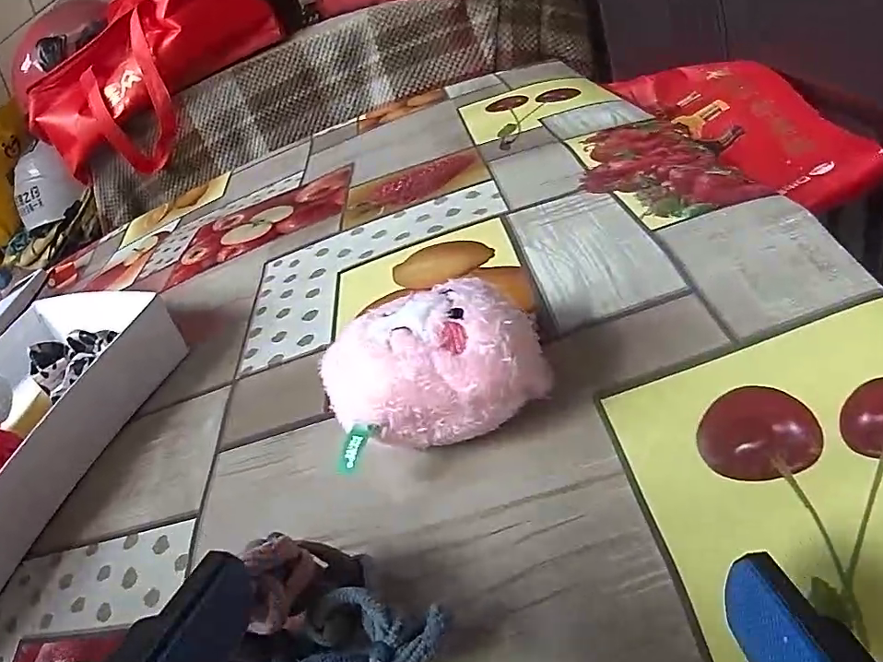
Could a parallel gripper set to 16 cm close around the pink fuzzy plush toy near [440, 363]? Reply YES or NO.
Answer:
YES.
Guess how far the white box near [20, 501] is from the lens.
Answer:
Roughly 20.6 cm.
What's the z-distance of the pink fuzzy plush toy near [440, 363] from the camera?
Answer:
Around 17.0 cm.
